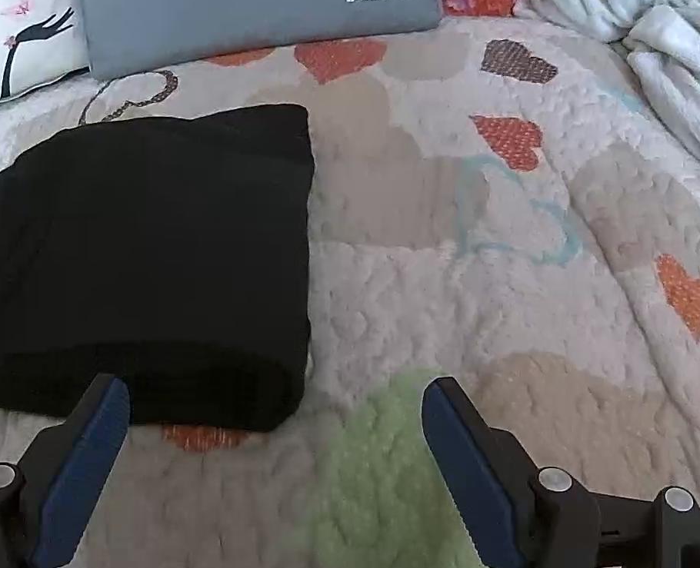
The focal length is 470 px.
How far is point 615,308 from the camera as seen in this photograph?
22.3cm

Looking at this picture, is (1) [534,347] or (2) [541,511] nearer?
(2) [541,511]

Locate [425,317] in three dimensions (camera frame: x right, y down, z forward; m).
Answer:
(0.035, 0.016, 0.219)

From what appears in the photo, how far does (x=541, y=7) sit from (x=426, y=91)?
0.274 metres

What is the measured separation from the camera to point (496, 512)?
7.4cm

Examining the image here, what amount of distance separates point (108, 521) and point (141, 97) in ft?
1.229

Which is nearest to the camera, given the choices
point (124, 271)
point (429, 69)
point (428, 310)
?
point (124, 271)

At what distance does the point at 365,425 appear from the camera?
7.23 inches

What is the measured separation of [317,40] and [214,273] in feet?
1.150

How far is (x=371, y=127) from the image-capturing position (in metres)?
0.331

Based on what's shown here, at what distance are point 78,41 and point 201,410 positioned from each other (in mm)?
456

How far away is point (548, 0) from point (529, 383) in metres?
0.487

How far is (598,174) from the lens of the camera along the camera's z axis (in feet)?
0.956

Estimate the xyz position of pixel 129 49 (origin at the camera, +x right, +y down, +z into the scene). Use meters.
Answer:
(-0.223, -0.245, 0.410)

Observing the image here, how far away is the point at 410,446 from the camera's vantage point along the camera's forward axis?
0.574ft

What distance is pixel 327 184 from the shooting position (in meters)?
0.289

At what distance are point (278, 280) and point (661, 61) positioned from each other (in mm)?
412

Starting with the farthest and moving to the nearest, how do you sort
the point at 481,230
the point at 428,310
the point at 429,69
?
1. the point at 429,69
2. the point at 481,230
3. the point at 428,310

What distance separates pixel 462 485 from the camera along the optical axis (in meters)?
0.089

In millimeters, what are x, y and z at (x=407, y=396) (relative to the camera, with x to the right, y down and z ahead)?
(24, 46, 191)

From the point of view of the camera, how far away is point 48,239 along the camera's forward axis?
0.607ft

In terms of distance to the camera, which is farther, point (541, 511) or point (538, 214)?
point (538, 214)

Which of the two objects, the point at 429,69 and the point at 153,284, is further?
the point at 429,69
